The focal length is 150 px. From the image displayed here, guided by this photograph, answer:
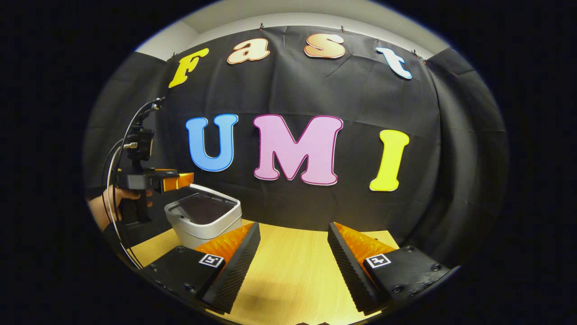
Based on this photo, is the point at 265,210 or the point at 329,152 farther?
the point at 265,210

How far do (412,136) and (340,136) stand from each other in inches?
14.04

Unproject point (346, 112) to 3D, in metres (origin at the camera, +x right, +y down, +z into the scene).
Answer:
(0.213, -0.236, 0.485)

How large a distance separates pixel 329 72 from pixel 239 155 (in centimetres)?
57.0

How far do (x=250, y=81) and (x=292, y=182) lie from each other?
540 millimetres

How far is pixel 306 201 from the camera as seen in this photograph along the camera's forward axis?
0.612 m

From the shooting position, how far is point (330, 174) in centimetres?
54.9

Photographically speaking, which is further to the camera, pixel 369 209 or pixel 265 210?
pixel 265 210

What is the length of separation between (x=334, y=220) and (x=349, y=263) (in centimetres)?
62.2

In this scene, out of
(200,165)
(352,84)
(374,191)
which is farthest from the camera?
(200,165)

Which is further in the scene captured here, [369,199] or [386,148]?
[369,199]

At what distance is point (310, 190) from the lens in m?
0.590

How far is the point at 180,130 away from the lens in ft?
1.949

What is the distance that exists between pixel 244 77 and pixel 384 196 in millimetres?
890

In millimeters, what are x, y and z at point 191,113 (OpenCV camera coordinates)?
(-530, -324, 582)

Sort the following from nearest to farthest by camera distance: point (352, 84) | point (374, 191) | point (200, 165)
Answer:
point (352, 84)
point (374, 191)
point (200, 165)

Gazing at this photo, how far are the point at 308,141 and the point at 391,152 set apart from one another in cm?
34.9

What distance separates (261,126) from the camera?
1.783 feet

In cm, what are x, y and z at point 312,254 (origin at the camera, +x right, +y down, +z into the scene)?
(9.1, 42.2, 50.1)

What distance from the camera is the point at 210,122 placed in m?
0.581

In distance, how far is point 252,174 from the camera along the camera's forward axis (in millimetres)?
615

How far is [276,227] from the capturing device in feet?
2.348

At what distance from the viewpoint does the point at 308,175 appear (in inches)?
22.26
